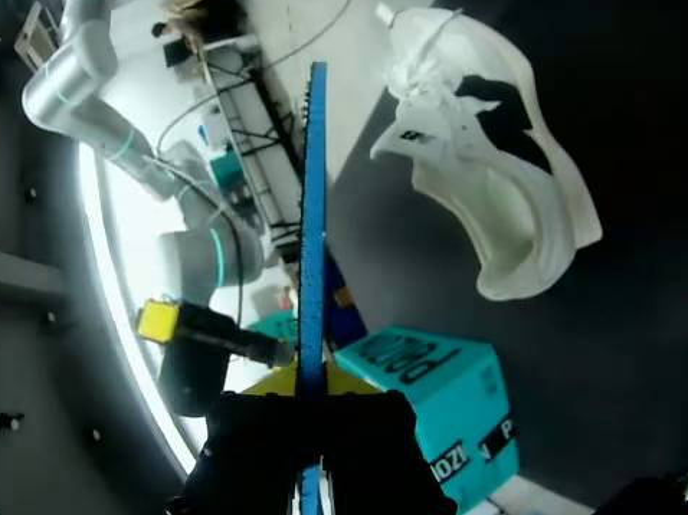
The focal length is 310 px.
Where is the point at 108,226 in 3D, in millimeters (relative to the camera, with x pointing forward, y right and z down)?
(2646, -2614, -331)

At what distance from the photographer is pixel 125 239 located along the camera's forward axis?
268.7cm

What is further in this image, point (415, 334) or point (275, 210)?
point (275, 210)

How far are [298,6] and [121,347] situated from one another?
357.2cm

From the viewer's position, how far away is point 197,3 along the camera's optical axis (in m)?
2.452

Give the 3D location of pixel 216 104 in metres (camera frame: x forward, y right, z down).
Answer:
(2.879, -1.395, -1.723)

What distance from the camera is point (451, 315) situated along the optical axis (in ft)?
1.584

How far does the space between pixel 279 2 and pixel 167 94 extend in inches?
77.33

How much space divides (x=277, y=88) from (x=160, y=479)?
4648 millimetres

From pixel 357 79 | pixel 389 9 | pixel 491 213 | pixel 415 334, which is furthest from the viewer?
pixel 357 79

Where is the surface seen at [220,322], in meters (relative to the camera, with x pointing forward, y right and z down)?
(0.264, -0.114, 0.062)

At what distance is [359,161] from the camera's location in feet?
1.873

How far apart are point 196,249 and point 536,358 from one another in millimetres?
471

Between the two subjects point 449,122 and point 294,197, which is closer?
point 449,122

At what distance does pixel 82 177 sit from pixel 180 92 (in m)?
1.637

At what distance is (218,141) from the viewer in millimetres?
2846

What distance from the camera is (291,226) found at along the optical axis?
307.6 cm

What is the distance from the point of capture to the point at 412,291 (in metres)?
0.584

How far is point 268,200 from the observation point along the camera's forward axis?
10.475 feet

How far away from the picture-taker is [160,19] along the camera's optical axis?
2773mm

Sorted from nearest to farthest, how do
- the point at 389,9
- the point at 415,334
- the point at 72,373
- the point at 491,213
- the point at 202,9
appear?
the point at 491,213, the point at 415,334, the point at 389,9, the point at 72,373, the point at 202,9

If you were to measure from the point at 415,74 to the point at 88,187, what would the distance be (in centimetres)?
381.0
